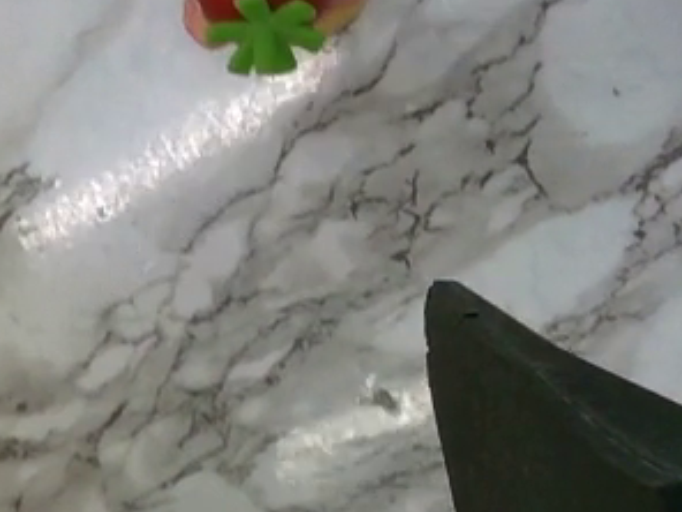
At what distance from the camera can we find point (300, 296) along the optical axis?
264 mm

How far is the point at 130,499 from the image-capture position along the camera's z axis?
29.3 centimetres

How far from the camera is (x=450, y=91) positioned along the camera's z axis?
241 millimetres

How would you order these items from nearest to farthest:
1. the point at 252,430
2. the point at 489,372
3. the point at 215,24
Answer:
the point at 489,372
the point at 215,24
the point at 252,430

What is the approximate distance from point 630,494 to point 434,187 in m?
0.173

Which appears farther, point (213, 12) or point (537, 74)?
point (537, 74)

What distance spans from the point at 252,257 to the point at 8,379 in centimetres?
9.6

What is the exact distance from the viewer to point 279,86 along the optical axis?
0.248 m

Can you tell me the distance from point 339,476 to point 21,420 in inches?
4.16

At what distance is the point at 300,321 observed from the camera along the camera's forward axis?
0.266 meters

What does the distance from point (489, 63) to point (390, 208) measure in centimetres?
4.7

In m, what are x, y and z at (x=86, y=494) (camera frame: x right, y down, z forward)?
(-0.084, 0.078, 0.295)

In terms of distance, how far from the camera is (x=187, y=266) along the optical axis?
26.7 centimetres

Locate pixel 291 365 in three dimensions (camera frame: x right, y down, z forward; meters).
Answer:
(-0.015, 0.032, 0.270)

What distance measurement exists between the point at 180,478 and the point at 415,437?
7.6 cm

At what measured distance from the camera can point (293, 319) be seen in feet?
0.874

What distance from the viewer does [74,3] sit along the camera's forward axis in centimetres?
25.1

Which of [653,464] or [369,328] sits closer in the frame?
[653,464]

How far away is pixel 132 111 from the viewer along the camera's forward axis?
257 millimetres

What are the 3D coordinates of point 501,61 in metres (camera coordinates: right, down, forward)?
(0.041, -0.050, 0.237)

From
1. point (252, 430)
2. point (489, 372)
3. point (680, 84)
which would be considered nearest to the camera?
point (489, 372)

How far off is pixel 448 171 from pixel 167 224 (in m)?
0.083

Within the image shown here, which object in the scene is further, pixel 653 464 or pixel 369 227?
pixel 369 227
